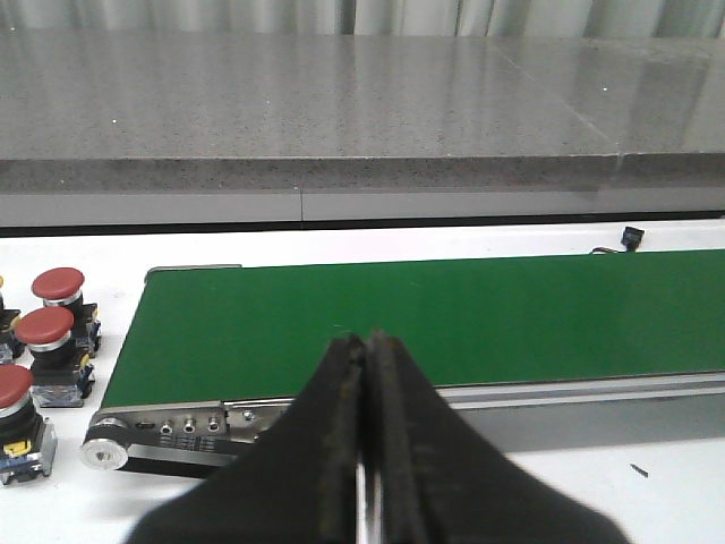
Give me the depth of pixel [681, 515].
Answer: 37.0 cm
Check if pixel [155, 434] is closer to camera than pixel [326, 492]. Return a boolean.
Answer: False
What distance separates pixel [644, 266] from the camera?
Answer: 49.6 cm
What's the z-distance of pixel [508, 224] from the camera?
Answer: 70.1 cm
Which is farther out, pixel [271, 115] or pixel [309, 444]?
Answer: Pixel [271, 115]
